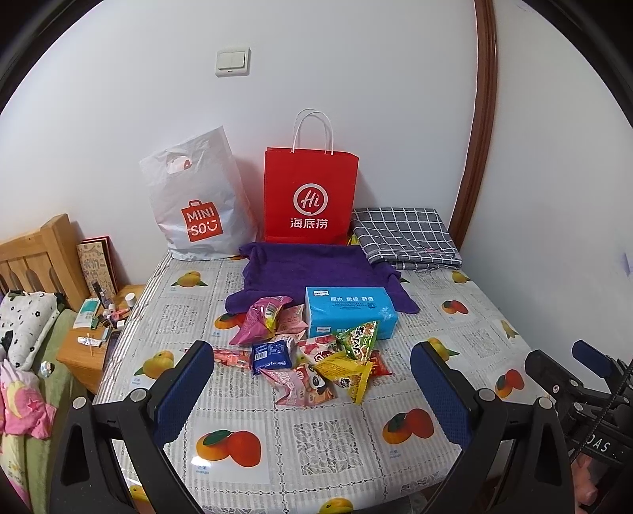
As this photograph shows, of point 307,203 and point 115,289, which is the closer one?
point 307,203

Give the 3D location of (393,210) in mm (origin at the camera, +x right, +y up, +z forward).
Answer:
(263, 208, 742)

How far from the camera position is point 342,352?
0.37 m

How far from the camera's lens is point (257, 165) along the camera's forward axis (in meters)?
0.61

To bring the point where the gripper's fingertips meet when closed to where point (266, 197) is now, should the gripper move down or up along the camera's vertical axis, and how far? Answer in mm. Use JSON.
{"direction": "up", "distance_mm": 222}

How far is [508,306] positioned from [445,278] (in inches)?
10.87

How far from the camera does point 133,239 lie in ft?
2.16

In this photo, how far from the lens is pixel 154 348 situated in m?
0.35

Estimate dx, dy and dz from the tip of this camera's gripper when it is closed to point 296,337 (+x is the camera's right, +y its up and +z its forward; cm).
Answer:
(-2.6, -7.1, 26.8)

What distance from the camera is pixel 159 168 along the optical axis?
0.43 meters

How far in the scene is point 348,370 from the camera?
1.001 ft

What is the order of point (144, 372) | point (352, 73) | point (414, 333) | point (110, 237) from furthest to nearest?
1. point (110, 237)
2. point (352, 73)
3. point (414, 333)
4. point (144, 372)

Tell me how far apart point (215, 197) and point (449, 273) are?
2.198 feet

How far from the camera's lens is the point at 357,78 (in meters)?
0.50

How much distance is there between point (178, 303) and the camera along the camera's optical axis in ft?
1.47

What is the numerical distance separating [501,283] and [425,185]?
423mm

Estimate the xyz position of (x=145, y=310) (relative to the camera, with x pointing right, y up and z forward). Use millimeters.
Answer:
(-351, -75, 422)

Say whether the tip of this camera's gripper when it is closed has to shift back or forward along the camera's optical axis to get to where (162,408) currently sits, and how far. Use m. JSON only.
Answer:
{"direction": "back", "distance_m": 0.071}

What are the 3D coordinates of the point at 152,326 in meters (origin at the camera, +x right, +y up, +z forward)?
(-0.308, -0.101, 0.388)

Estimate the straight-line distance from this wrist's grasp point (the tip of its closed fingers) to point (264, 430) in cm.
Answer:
22.7

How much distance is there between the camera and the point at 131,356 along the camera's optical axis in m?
0.32

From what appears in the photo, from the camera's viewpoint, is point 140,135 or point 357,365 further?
point 140,135

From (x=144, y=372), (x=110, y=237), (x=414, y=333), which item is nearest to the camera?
(x=144, y=372)

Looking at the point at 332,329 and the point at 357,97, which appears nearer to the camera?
the point at 332,329

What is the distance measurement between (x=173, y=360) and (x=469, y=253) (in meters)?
0.96

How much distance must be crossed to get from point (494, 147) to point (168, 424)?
0.97 metres

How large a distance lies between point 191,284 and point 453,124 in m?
0.92
